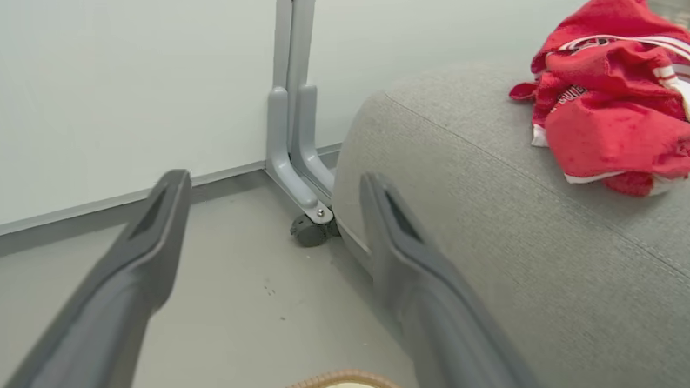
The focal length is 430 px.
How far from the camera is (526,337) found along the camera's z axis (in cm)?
45.9

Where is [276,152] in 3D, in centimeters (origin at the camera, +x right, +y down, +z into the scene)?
(-13.7, -8.4, 84.5)

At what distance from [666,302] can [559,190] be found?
118 mm

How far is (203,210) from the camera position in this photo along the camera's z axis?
32.28 inches

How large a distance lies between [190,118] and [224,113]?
63 mm

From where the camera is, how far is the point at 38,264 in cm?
64.3

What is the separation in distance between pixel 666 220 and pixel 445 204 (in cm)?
18.7

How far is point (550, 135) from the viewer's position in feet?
1.460

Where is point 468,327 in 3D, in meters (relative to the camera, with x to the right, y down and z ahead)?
(0.019, 0.021, 0.075)

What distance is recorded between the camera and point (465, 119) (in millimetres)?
523

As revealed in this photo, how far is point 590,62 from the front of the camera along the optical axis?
0.437 meters

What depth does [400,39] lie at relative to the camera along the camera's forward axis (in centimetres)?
91.2

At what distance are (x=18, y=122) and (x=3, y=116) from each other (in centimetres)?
2.2

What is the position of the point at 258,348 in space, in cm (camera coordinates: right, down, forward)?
(-12.2, 22.0, 61.0)

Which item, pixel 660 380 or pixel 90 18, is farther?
pixel 90 18

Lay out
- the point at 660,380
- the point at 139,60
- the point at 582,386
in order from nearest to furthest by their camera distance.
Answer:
the point at 660,380
the point at 582,386
the point at 139,60

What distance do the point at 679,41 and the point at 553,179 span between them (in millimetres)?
193

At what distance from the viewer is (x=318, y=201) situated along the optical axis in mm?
807

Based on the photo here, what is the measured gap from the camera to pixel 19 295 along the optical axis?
592 millimetres

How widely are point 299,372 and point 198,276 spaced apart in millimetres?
230

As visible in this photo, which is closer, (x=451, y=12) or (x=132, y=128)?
(x=132, y=128)

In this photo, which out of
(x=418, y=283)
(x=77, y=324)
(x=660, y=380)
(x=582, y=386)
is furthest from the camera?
(x=582, y=386)

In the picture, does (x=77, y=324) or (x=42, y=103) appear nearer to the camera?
(x=77, y=324)
